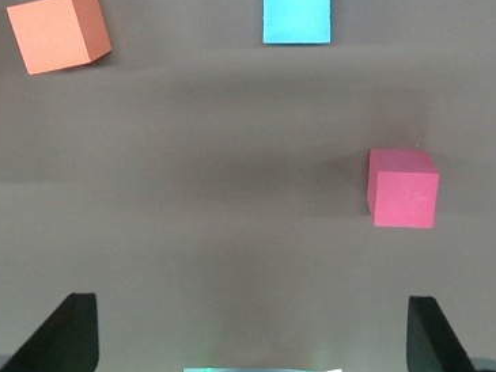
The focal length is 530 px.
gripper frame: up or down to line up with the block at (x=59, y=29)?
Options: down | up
up
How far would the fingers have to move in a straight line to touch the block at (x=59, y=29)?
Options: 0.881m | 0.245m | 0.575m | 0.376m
0.376m
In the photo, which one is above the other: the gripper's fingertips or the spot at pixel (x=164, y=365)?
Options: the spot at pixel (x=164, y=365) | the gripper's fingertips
the gripper's fingertips
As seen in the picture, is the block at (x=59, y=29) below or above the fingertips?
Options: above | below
above
